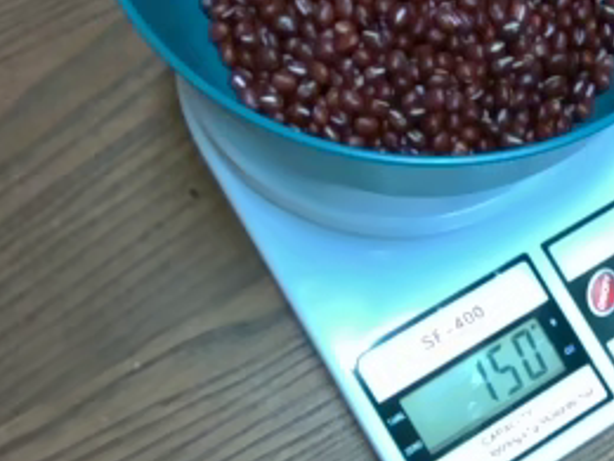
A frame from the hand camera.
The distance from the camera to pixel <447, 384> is 23.6 cm.
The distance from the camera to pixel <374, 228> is 24.0 cm.
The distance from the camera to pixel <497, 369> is 23.6 cm.
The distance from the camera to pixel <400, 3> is 23.2 cm.
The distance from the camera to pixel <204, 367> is 26.6 cm.
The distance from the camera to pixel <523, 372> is 23.5 cm.
